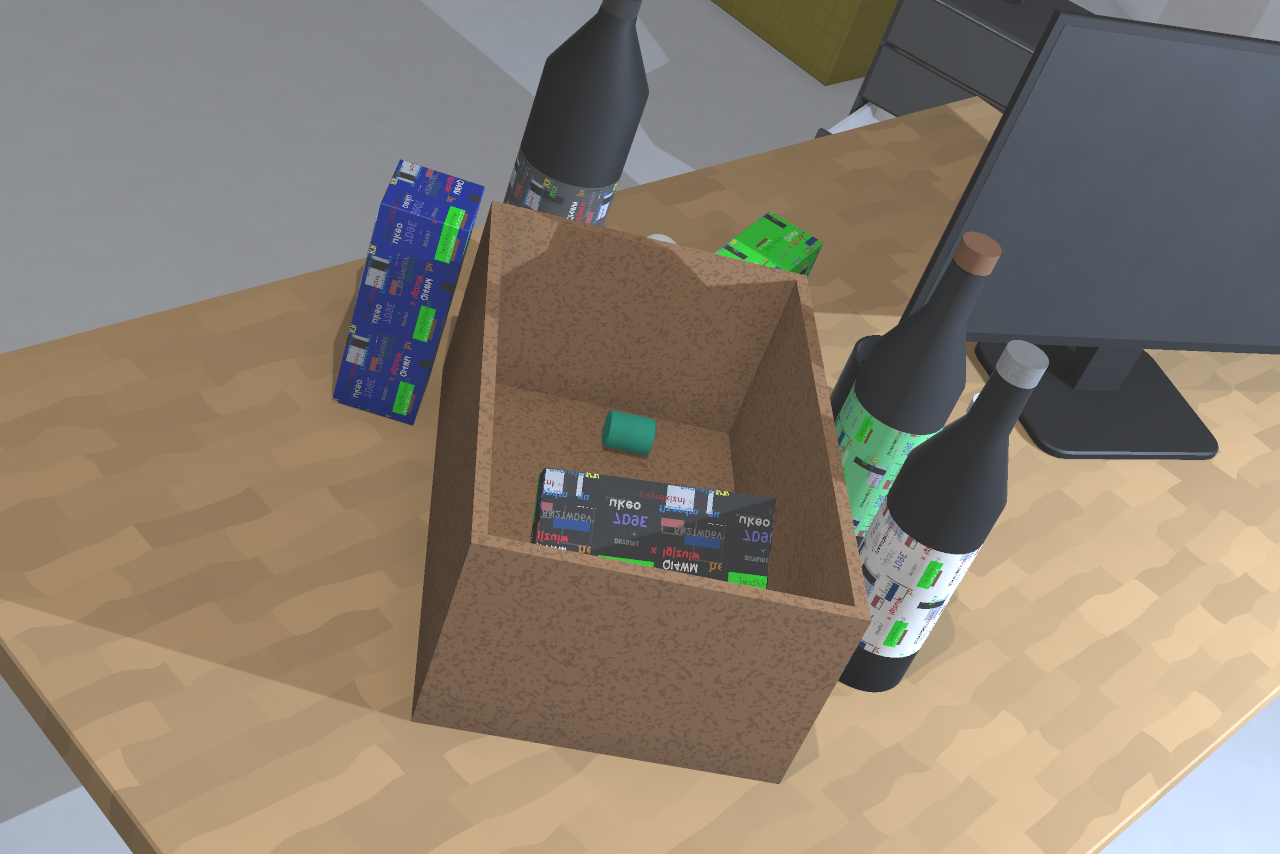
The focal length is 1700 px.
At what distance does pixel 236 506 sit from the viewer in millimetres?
1223

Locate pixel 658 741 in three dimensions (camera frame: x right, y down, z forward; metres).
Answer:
(0.012, 0.212, 1.145)

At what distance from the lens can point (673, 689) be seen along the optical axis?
1111 mm

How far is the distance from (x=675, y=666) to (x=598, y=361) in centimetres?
37.5

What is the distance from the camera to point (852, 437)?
4.269ft

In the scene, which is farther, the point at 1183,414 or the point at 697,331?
the point at 1183,414

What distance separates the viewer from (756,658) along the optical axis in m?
1.09

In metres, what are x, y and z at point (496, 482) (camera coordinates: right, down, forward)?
(-0.112, 0.043, 1.321)

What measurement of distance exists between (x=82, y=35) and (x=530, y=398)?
6.179ft

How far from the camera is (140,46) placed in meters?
2.98

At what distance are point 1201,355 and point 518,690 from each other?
1.01 metres

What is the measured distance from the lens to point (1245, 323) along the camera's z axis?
1662 mm

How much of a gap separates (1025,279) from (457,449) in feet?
1.95

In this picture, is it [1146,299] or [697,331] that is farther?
[1146,299]

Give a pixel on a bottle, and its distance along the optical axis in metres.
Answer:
(910, 382), 1.254 metres

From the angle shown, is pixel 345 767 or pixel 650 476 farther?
pixel 650 476

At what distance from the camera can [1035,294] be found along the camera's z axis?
5.043 feet

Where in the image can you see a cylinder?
[628,432]

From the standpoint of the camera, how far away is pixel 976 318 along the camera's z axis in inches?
60.43
